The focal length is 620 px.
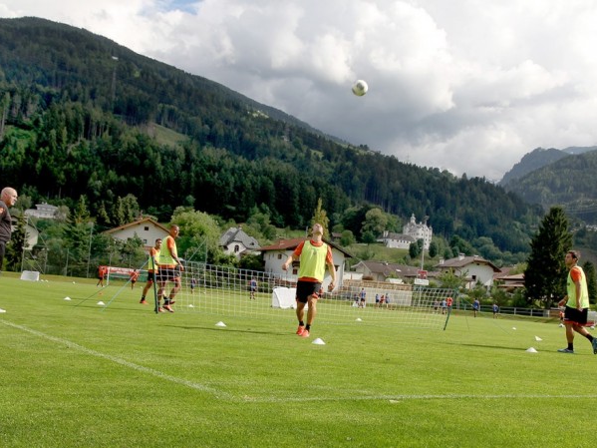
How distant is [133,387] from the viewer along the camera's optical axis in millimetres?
5676

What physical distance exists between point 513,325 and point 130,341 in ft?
100

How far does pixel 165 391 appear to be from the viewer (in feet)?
18.4

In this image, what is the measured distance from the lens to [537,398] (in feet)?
22.9

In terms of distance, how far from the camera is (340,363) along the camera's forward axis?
8.51 m

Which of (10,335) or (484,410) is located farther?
(10,335)

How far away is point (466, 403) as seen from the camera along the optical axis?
627 cm

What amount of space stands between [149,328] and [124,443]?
776 cm

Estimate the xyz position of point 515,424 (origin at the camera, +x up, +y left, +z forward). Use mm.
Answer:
(-1767, -1914, 5468)

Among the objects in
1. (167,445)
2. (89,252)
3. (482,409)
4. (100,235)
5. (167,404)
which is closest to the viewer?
(167,445)

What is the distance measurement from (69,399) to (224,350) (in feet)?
13.3

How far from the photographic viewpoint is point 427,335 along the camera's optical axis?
1666 centimetres

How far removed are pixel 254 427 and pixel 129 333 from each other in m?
6.27

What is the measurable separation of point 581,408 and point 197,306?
17101mm

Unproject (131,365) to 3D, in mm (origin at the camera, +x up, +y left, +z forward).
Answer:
(-1596, 1888, 6891)

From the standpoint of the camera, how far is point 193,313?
17714 mm

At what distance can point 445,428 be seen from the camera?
16.7 ft

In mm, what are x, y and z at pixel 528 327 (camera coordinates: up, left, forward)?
(-5776, -12812, 34562)

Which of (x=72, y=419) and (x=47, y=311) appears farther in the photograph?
(x=47, y=311)

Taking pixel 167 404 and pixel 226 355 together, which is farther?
pixel 226 355

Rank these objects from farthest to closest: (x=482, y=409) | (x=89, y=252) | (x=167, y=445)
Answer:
(x=89, y=252) > (x=482, y=409) > (x=167, y=445)

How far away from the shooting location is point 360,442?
4.44m

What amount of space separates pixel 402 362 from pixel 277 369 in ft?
8.49
